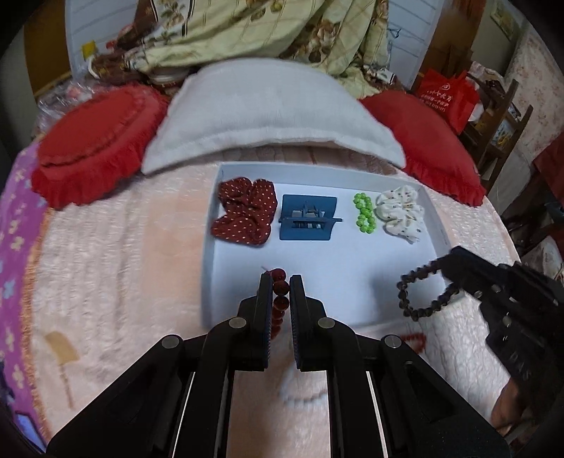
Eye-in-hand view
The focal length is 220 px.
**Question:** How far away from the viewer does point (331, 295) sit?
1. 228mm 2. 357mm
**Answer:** 1

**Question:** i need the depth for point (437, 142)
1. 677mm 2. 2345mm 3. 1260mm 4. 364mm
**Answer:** 4

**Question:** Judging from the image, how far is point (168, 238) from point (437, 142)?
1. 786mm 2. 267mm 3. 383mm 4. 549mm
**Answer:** 4

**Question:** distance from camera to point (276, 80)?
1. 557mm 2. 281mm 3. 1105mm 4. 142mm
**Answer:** 2

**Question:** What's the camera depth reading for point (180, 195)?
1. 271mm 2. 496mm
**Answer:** 1

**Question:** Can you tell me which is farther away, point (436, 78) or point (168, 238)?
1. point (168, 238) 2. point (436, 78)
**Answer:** 2

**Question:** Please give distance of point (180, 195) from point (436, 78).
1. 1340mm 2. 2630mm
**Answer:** 1

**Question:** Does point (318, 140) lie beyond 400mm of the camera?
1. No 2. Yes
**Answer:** 1

